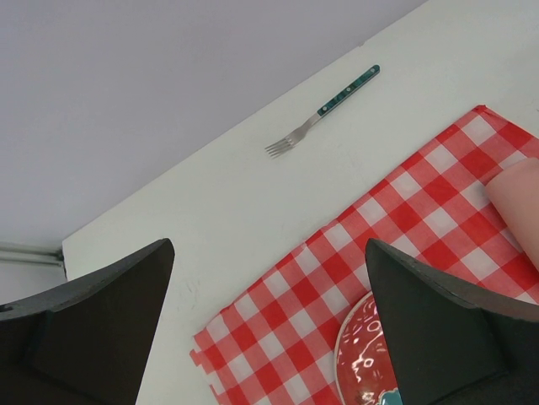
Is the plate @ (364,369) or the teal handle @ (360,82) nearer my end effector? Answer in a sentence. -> Comparing the plate @ (364,369) with the teal handle @ (360,82), the fingertips are nearer to the plate.
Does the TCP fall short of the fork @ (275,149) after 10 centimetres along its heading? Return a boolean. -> True
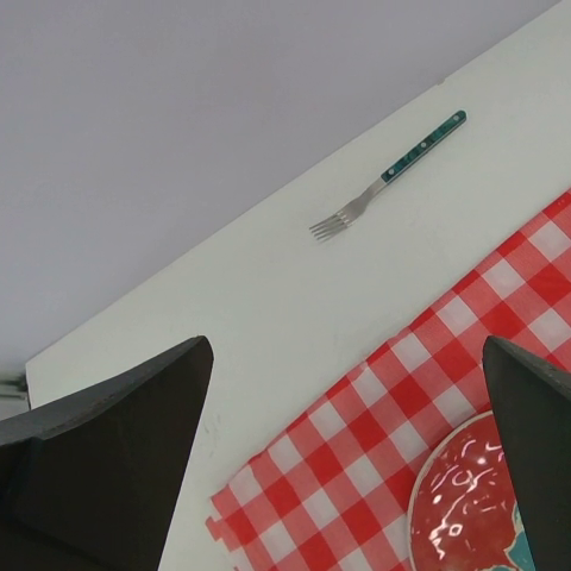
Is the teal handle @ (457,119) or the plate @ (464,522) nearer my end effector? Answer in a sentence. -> Comparing the teal handle @ (457,119) with the plate @ (464,522), the fingertips are nearer to the plate.
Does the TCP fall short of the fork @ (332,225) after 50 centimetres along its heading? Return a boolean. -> False
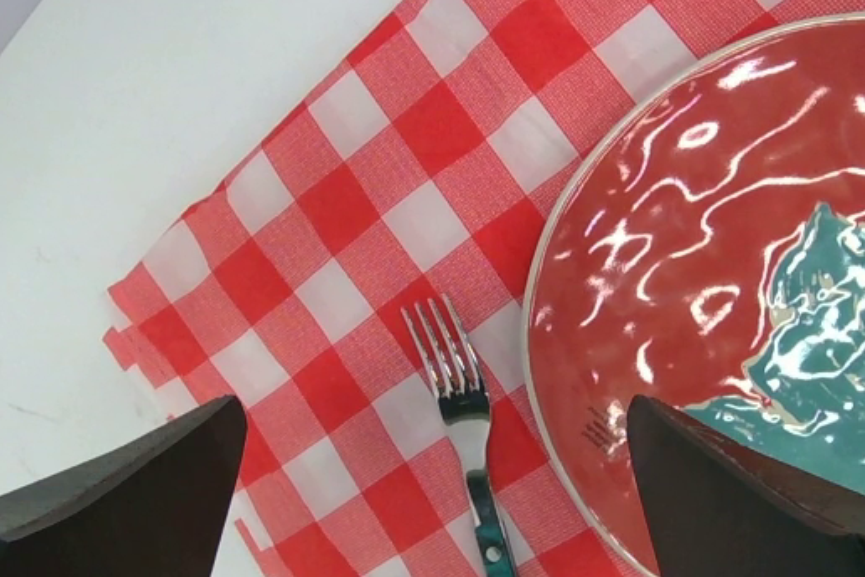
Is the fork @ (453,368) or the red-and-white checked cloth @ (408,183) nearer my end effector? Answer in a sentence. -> Comparing the fork @ (453,368) with the red-and-white checked cloth @ (408,183), the fingertips are nearer to the fork.
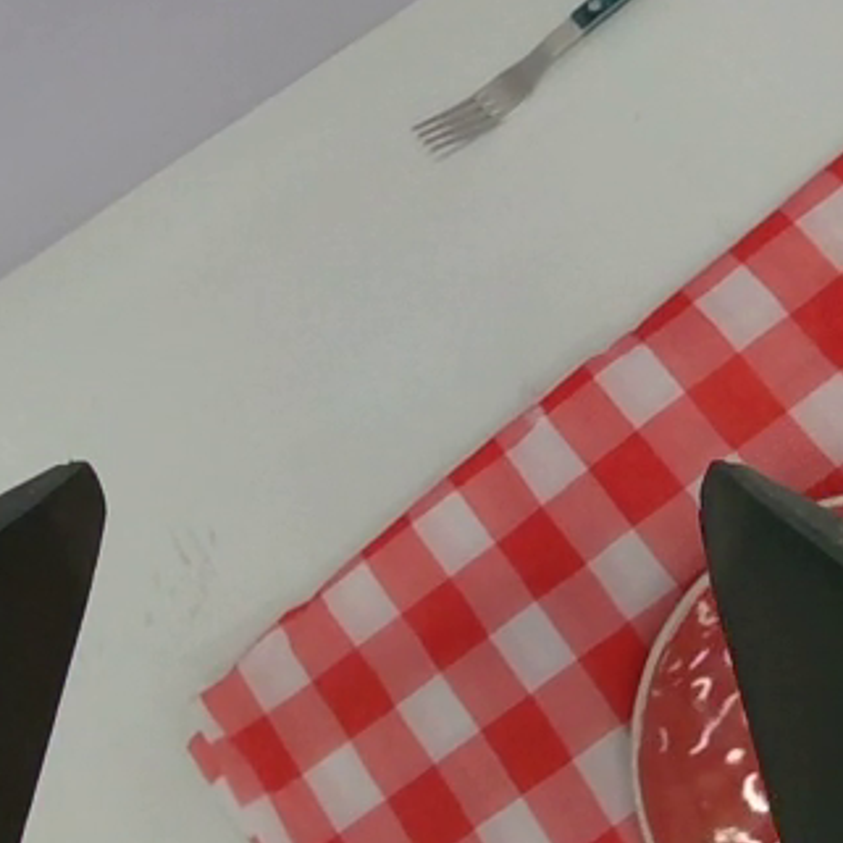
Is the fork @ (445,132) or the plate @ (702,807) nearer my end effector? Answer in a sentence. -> Comparing the fork @ (445,132) with the plate @ (702,807), the fingertips are nearer to the plate.
